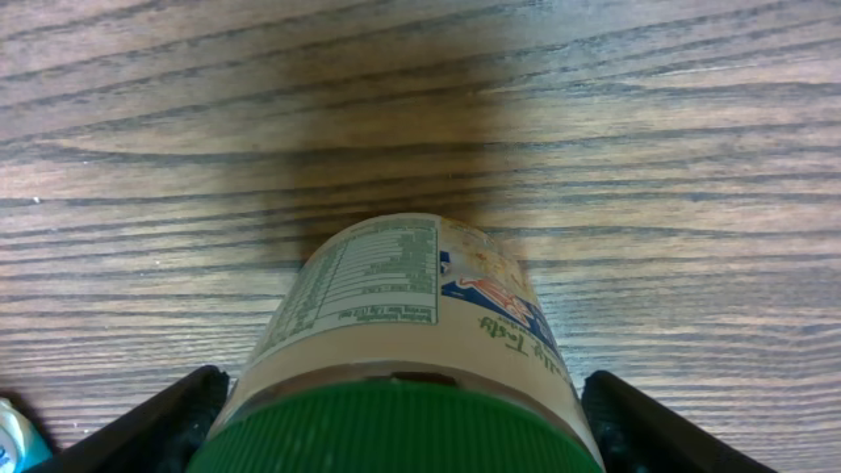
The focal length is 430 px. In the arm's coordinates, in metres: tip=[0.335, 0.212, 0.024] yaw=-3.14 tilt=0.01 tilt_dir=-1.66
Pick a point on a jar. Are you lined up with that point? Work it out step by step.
Jar: at (409, 309)
Where the gripper would land: (416, 313)
Offset right in the picture ≈ -0.001 m
Offset up in the picture ≈ 0.030 m
Picture right, in the arm's axes = (cos(yaw), sin(yaw)) = (cos(-3.14), sin(-3.14)) = (-1.000, -0.002)
Picture up, in the arm's axes = (-sin(yaw), cos(yaw)) = (0.002, -1.000)
Move = offset right * picture right + offset up * picture up = -0.001 * (-1.000, -0.002) + 0.030 * (0.002, -1.000) = (0.001, -0.030) m
Goal = tip + move = (0.335, 0.212) + (0.001, -0.030) = (0.336, 0.182) m
Length of the move = sqrt(0.001^2 + (-0.030)^2) = 0.030 m
Lined up (within 0.02 m)? 0.030 >= 0.02, so no
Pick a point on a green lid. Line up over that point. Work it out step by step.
Green lid: at (393, 427)
Where the gripper would land: (416, 313)
Offset right in the picture ≈ -0.002 m
Offset up in the picture ≈ 0.027 m (measured in the arm's xy plane; from this camera angle, the point appears below the landing spot)
Picture right, in the arm's axes = (cos(yaw), sin(yaw)) = (cos(-3.14), sin(-3.14)) = (-1.000, -0.002)
Picture up, in the arm's axes = (-sin(yaw), cos(yaw)) = (0.002, -1.000)
Move = offset right * picture right + offset up * picture up = -0.002 * (-1.000, -0.002) + 0.027 * (0.002, -1.000) = (0.002, -0.027) m
Goal = tip + move = (0.335, 0.212) + (0.002, -0.027) = (0.337, 0.185) m
Length of the move = sqrt(0.002^2 + (-0.027)^2) = 0.027 m
Already lined up (within 0.02 m)? 0.027 >= 0.02, so no
